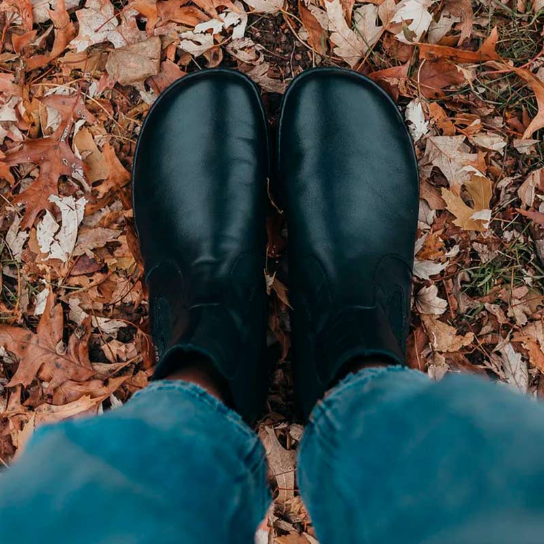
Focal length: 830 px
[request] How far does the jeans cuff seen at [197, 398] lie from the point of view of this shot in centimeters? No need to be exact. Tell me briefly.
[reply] 51 centimeters.
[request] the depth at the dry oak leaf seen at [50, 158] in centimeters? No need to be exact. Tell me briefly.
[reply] Somewhere near 67 centimeters.
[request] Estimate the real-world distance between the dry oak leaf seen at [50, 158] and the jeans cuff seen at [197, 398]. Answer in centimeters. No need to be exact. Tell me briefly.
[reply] I get 27 centimeters.
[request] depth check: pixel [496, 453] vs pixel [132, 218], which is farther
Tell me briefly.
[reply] That would be pixel [132, 218].
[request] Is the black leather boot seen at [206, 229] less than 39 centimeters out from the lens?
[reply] No
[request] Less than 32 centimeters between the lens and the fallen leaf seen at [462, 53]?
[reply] No
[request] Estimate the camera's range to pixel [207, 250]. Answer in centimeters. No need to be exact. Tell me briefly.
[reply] About 64 centimeters.
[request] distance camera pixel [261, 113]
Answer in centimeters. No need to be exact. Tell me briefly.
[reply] Its depth is about 67 centimeters.
